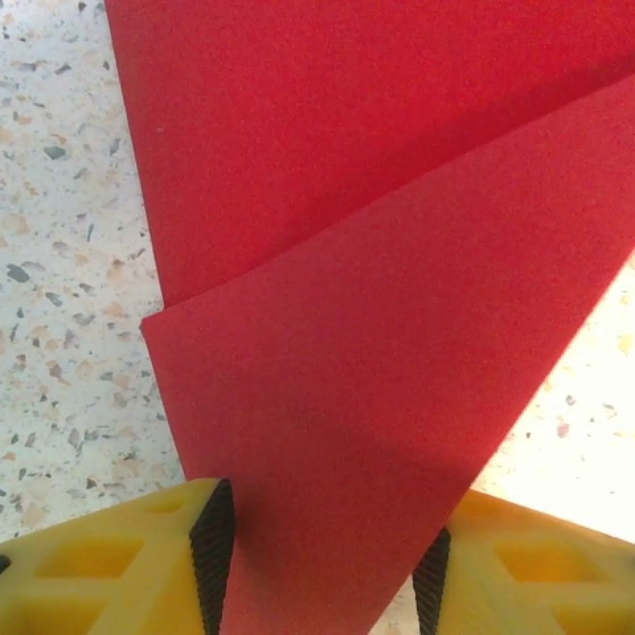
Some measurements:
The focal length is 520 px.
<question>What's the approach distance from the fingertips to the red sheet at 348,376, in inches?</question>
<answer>0.2</answer>
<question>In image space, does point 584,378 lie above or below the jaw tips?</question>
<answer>Above.</answer>
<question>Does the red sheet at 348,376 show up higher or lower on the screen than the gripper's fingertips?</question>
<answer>Higher.</answer>
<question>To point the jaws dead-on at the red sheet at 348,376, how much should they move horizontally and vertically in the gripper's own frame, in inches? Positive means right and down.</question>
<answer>(0.2, -1.0)</answer>
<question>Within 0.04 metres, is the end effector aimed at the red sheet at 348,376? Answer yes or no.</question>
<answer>Yes.</answer>
